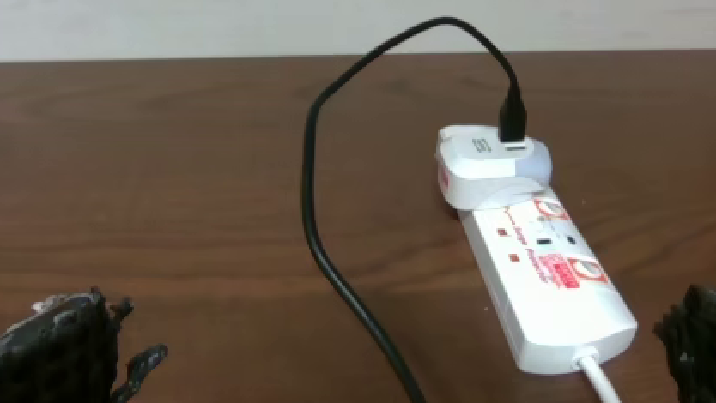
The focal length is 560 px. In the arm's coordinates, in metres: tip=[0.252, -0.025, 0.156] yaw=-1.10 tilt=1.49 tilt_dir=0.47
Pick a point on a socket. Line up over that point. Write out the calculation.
Socket: at (552, 283)
Spot straight below the gripper: below the picture
Gap right in the picture ≈ 0.087 m
Gap up in the picture ≈ 0.149 m
Picture right, in the arm's axes = (cos(yaw), sin(yaw)) = (cos(-1.10), sin(-1.10)) = (0.454, -0.891)
Picture up, in the arm's axes = (-sin(yaw), cos(yaw)) = (0.891, 0.454)
Move = gap right · picture right + gap up · picture up = 0.087 · (0.454, -0.891) + 0.149 · (0.891, 0.454) = (0.172, -0.010) m
Goal = tip + move = (0.252, -0.025) + (0.172, -0.010) = (0.424, -0.035) m
Length of the move = √(0.172² + (-0.010)²) = 0.172 m
Lined up before the move (within 0.02 m)? 0.172 ≥ 0.02, so no
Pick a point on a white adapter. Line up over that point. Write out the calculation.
White adapter: at (483, 162)
Spot straight below the gripper: below the picture
Gap right in the picture ≈ 0.062 m
Gap up in the picture ≈ 0.229 m
Picture right, in the arm's axes = (cos(yaw), sin(yaw)) = (cos(-1.10), sin(-1.10)) = (0.454, -0.891)
Picture up, in the arm's axes = (-sin(yaw), cos(yaw)) = (0.891, 0.454)
Move = gap right · picture right + gap up · picture up = 0.062 · (0.454, -0.891) + 0.229 · (0.891, 0.454) = (0.232, 0.049) m
Goal = tip + move = (0.252, -0.025) + (0.232, 0.049) = (0.484, 0.024) m
Length of the move = √(0.232² + 0.049²) = 0.237 m
Lined up before the move (within 0.02 m)? 0.237 ≥ 0.02, so no
